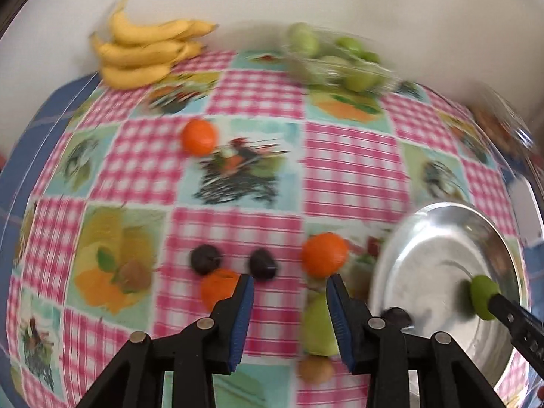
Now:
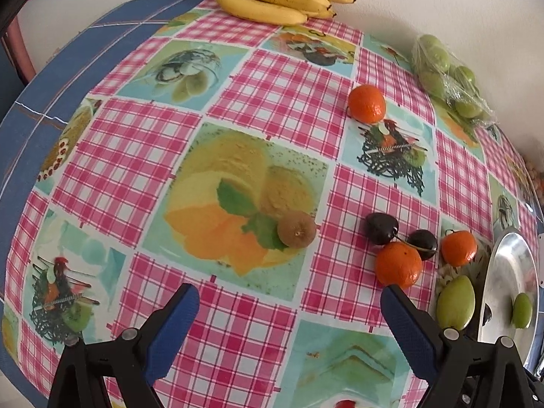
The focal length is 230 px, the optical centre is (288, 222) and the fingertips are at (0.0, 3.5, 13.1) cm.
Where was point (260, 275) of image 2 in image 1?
[125, 314]
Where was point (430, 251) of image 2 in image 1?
[269, 270]
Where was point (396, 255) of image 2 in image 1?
[206, 285]
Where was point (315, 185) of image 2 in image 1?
[155, 234]
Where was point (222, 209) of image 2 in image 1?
[100, 269]
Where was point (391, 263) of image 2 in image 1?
[203, 293]
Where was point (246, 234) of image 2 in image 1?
[113, 285]
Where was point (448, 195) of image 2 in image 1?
[322, 192]
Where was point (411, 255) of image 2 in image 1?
[222, 283]
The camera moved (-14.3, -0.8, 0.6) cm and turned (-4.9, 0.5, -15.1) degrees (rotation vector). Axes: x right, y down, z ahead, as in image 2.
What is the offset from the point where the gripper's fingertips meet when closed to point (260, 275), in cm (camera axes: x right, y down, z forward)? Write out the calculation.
Match in image 1: (125, 314)
Lens distortion: too large to triangulate
Depth by eye ≈ 15.2 cm
Right of the camera = (x − centre x) × depth ÷ focal length = (260 − 288) × 15.2 ÷ 230 = -1.9 cm
Down from the camera = (y − centre y) × depth ÷ focal length = (275 − 222) × 15.2 ÷ 230 = 3.5 cm
Offset = (right, down, depth) − fingertips = (-1.9, 3.5, 15.2) − (0.0, 3.5, 13.1) = (-1.9, 0.0, 2.1) cm
If I closed now, would that point be between the fingertips? no
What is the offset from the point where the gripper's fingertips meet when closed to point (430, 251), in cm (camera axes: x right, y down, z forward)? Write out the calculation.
Match in image 1: (269, 270)
Lens distortion: too large to triangulate
Depth by eye ≈ 16.3 cm
Right of the camera ≈ 11.8 cm
Down from the camera ≈ 2.4 cm
Offset = (right, down, depth) − fingertips = (11.8, 2.4, 16.3) − (0.0, 3.5, 13.1) = (11.8, -1.1, 3.2) cm
If I closed now, would that point be between the fingertips? no
